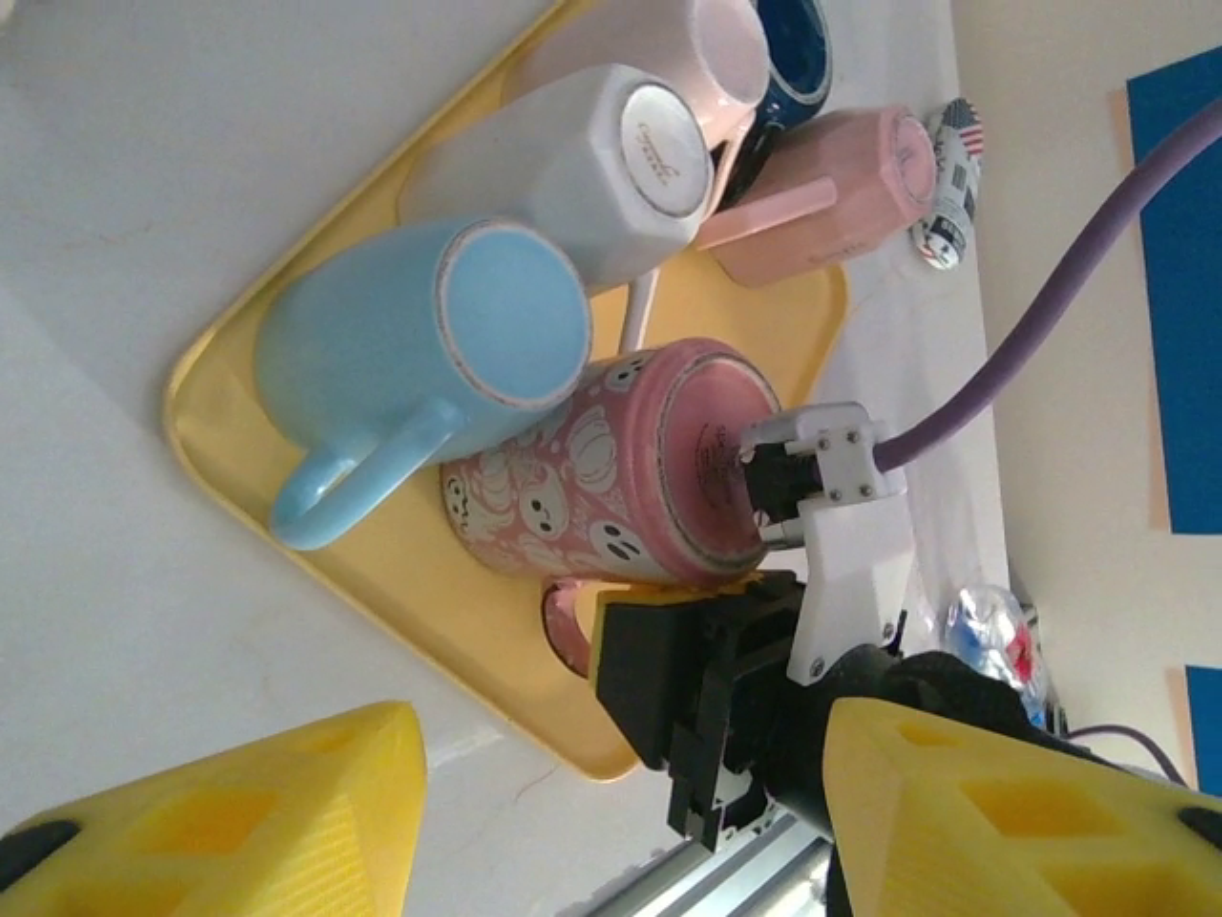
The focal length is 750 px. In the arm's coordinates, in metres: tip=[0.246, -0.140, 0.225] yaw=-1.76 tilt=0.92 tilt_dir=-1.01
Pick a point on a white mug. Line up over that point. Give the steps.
White mug: pixel (573, 172)
Going straight down, the gripper lands at: (183, 626)
Error right in the image ≈ 0.080 m
Error up in the image ≈ 0.145 m
Image right, in the arm's axes = (cos(yaw), sin(yaw)) = (cos(-1.76), sin(-1.76)) = (-0.188, -0.982)
Image up, in the arm's axes = (-sin(yaw), cos(yaw)) = (0.982, -0.188)
Move = error right × image right + error up × image up = 0.080 × (-0.188, -0.982) + 0.145 × (0.982, -0.188) = (0.127, -0.106) m
Goal = tip + move = (0.246, -0.140) + (0.127, -0.106) = (0.373, -0.246) m
Length of the move = √(0.127² + (-0.106)²) = 0.165 m
Lined up to begin with (within 0.02 m)? 0.165 ≥ 0.02, so no
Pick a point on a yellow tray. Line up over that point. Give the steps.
Yellow tray: pixel (231, 402)
Going straight down, the gripper lands at: (183, 626)
Error right in the image ≈ 0.010 m
Error up in the image ≈ 0.076 m
Image right, in the arm's axes = (cos(yaw), sin(yaw)) = (cos(-1.76), sin(-1.76)) = (-0.188, -0.982)
Image up, in the arm's axes = (-sin(yaw), cos(yaw)) = (0.982, -0.188)
Move = error right × image right + error up × image up = 0.010 × (-0.188, -0.982) + 0.076 × (0.982, -0.188) = (0.073, -0.024) m
Goal = tip + move = (0.246, -0.140) + (0.073, -0.024) = (0.319, -0.164) m
Length of the move = √(0.073² + (-0.024)²) = 0.077 m
Lined up to begin with (within 0.02 m)? 0.077 ≥ 0.02, so no
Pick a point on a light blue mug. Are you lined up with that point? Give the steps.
Light blue mug: pixel (411, 354)
Going straight down, the gripper lands at: (183, 626)
Error right in the image ≈ 0.031 m
Error up in the image ≈ 0.078 m
Image right, in the arm's axes = (cos(yaw), sin(yaw)) = (cos(-1.76), sin(-1.76)) = (-0.188, -0.982)
Image up, in the arm's axes = (-sin(yaw), cos(yaw)) = (0.982, -0.188)
Move = error right × image right + error up × image up = 0.031 × (-0.188, -0.982) + 0.078 × (0.982, -0.188) = (0.071, -0.045) m
Goal = tip + move = (0.246, -0.140) + (0.071, -0.045) = (0.317, -0.185) m
Length of the move = √(0.071² + (-0.045)²) = 0.084 m
Lined up (within 0.02 m)? 0.084 ≥ 0.02, so no
